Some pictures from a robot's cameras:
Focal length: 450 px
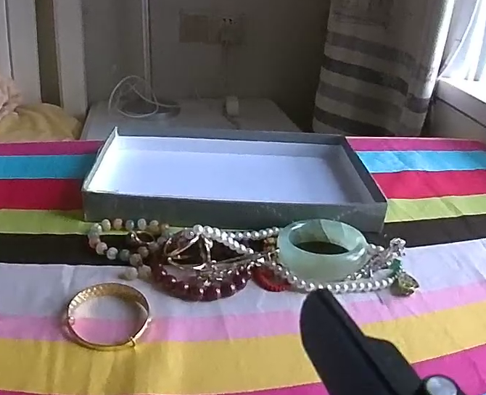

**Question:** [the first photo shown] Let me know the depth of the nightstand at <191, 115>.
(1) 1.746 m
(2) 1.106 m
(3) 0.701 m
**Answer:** 2

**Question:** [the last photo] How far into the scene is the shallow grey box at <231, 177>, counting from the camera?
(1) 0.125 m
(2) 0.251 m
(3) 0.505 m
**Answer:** 3

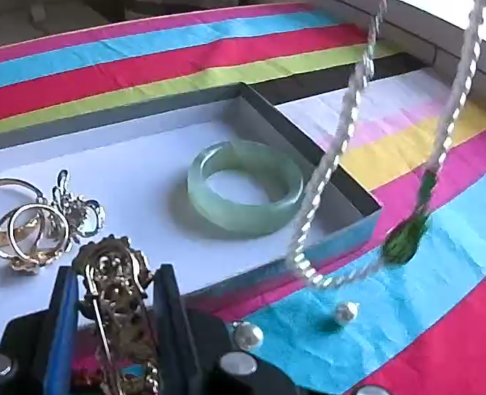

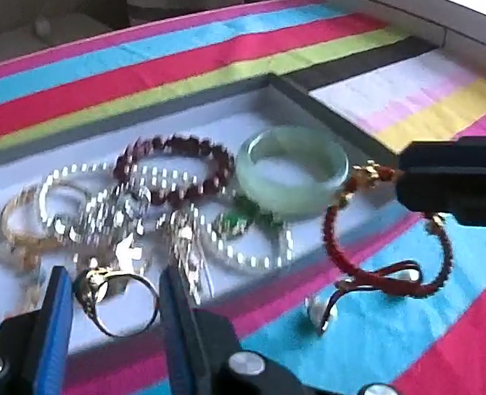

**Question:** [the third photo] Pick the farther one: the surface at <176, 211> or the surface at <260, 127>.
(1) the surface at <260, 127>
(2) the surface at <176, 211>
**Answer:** 1

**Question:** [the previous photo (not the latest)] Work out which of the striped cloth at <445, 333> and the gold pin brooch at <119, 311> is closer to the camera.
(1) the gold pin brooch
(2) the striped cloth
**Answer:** 1

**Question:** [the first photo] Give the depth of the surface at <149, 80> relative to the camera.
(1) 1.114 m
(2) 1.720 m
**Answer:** 1

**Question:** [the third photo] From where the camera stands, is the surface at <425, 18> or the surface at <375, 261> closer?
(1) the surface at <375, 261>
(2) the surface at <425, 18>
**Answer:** 1

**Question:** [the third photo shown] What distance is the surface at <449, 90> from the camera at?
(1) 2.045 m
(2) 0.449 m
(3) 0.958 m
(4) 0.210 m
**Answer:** 2

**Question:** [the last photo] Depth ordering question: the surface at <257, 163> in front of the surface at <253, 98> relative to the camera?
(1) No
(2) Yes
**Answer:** 2

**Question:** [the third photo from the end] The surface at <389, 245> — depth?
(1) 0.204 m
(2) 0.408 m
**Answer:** 2

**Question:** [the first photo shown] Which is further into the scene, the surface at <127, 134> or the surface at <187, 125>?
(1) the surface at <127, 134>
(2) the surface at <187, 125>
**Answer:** 2

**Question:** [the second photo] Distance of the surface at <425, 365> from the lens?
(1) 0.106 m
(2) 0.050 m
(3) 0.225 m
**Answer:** 3

